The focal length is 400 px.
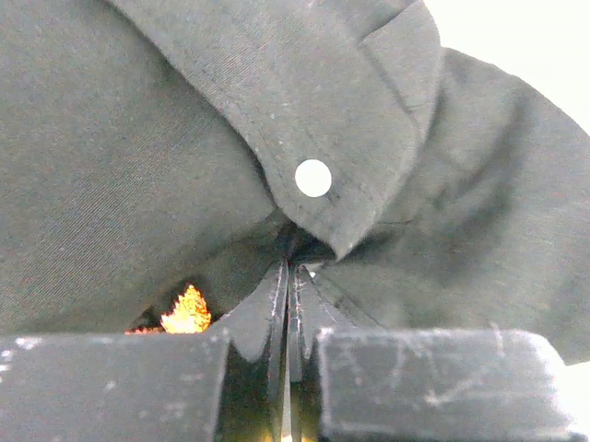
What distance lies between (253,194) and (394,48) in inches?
3.02

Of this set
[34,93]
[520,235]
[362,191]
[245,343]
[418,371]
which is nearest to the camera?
[418,371]

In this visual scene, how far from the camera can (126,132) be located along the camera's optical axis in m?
0.111

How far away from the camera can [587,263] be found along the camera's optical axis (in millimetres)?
165

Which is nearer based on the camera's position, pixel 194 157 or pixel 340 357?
pixel 340 357

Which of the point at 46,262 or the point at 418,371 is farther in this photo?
the point at 46,262

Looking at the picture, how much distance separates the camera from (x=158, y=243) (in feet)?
0.394

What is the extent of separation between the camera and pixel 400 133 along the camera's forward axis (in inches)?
5.53

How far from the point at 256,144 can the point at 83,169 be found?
4.9 centimetres

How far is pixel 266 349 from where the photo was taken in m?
0.070

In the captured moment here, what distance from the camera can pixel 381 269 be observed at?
163 millimetres

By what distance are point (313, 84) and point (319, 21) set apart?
22 mm

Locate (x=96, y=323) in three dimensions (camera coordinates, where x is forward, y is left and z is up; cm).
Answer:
(12.1, 6.1, -3.1)

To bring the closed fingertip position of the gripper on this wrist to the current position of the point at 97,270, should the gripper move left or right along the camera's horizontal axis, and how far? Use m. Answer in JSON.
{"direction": "left", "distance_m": 0.053}

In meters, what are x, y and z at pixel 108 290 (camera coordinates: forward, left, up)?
(0.117, 0.055, -0.021)

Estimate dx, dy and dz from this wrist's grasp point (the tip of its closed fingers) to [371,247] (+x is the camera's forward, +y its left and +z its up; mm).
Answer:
(16, -35, 8)

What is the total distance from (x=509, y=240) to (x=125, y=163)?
14.6 centimetres

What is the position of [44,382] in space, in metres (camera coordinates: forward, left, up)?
(0.031, 0.020, -0.013)

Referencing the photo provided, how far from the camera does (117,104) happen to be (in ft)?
0.357

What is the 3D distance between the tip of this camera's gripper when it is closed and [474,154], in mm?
93

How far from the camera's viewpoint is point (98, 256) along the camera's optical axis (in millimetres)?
113

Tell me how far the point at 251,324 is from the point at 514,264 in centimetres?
12.5

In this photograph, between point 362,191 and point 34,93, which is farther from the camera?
point 362,191

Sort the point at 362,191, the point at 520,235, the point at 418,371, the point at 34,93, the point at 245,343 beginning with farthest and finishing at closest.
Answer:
the point at 520,235 → the point at 362,191 → the point at 34,93 → the point at 245,343 → the point at 418,371

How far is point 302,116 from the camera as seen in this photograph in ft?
0.409

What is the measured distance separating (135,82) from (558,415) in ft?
0.378

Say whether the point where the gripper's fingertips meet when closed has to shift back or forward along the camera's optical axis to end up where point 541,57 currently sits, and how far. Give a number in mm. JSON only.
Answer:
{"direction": "forward", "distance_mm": 103}
